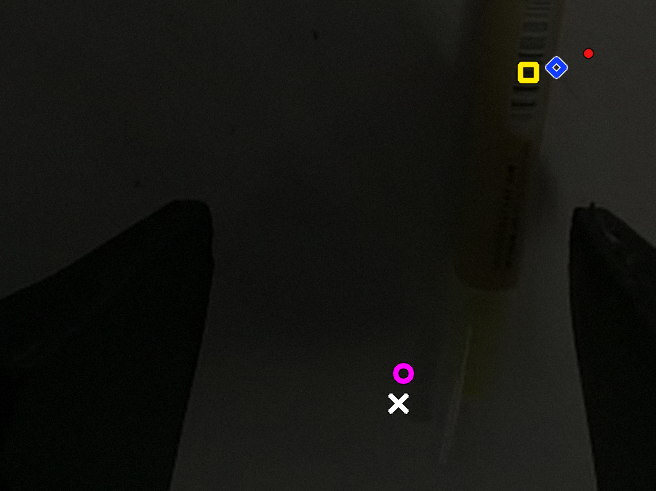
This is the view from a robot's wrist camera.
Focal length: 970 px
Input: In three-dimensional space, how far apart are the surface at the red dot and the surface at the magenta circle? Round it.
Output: Approximately 7 centimeters
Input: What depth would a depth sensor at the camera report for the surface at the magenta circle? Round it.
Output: Approximately 18 centimeters
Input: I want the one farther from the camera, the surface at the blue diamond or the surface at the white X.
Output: The surface at the white X
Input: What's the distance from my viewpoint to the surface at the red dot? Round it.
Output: Approximately 15 centimeters
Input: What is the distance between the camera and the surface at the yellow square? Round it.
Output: Approximately 14 centimeters
